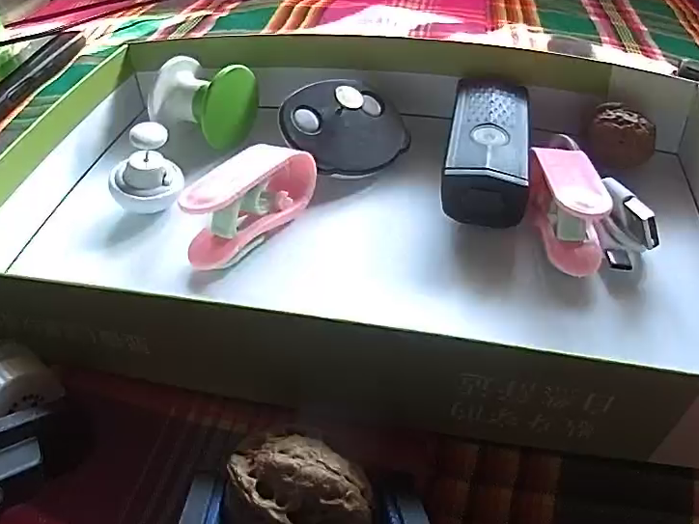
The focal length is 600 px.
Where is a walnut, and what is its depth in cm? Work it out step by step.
Location: (297, 504)
Endpoints: (226, 499), (373, 509)
Size in the image = sqrt((373 - 226)^2 + (509 - 499)^2) = 147 px
Physical size: about 2.8 cm
Depth = focal length * physical size / size in the image = 600 * 2.8 / 147 = 11.4 cm
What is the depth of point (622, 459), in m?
0.127
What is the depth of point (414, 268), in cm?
17.3
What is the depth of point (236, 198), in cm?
16.4
